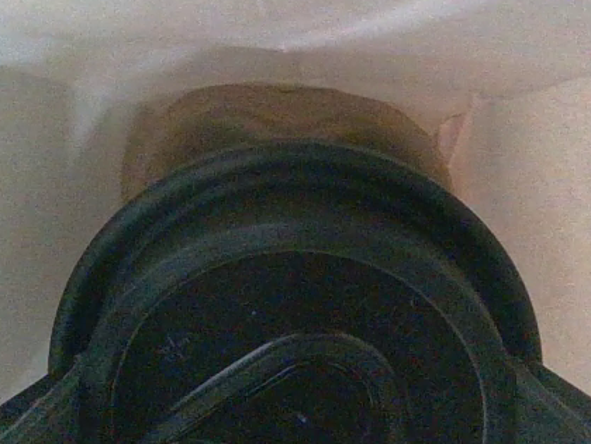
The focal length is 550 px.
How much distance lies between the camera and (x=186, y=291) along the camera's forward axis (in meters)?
0.087

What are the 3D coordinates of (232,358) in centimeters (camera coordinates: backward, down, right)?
(-9.0, 2.2, -1.0)

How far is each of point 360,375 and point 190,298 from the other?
0.030 metres

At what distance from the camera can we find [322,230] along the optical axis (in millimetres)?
85

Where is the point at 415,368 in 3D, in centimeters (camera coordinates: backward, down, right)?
(-9.2, 2.4, 2.0)

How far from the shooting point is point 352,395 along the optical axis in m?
0.092

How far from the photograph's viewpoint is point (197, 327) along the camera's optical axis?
0.089 meters

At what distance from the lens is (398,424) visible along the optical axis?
0.093m

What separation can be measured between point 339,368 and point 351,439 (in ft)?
0.044

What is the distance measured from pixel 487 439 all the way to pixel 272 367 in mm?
38

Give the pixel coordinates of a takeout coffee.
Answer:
(286, 114)

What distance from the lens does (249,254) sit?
0.085 metres

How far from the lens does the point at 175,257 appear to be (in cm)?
8.5

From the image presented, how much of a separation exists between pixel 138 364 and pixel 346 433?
3.6cm

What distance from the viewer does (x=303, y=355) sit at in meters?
0.089
